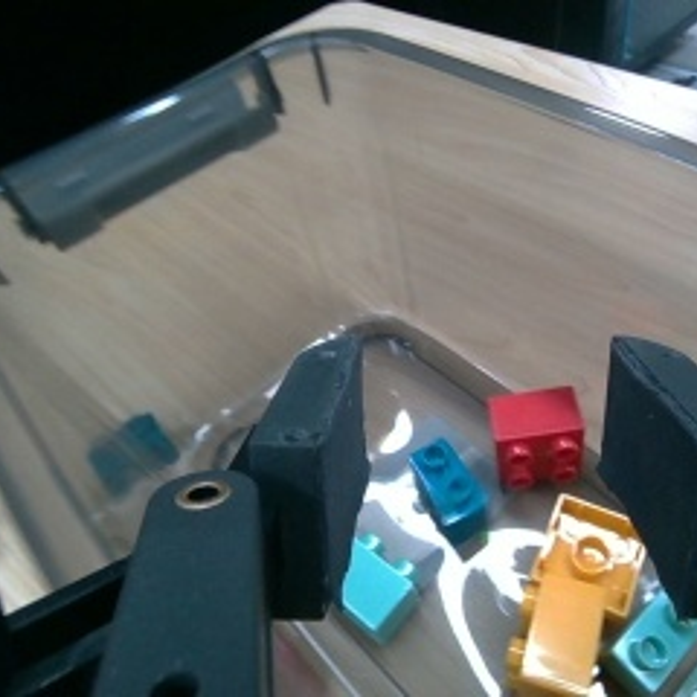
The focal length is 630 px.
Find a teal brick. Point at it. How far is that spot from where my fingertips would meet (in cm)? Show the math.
Where the fingertips would meet: pixel (483, 396), depth ≈ 11.2 cm
Teal brick: pixel (448, 489), depth ≈ 21.9 cm
Forward = object depth - fingertip depth = 21.9 - 11.2 = 10.7 cm
Right of the fingertips ≈ -0.3 cm
Down from the fingertips ≈ 4.0 cm
Total distance = √(forward² + right² + down²) = √(10.7² + (-0.3)² + 4.0²) = 11.4 cm
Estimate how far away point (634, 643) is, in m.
0.18
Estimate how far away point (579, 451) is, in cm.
22.0
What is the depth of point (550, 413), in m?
0.22
